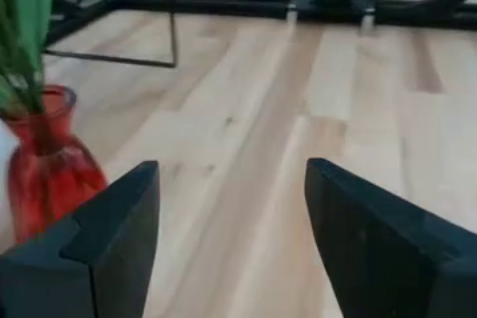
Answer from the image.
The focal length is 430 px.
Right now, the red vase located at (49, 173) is 12.7 cm from the gripper tips.
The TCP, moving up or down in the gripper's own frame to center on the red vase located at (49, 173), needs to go 4.6 cm down.
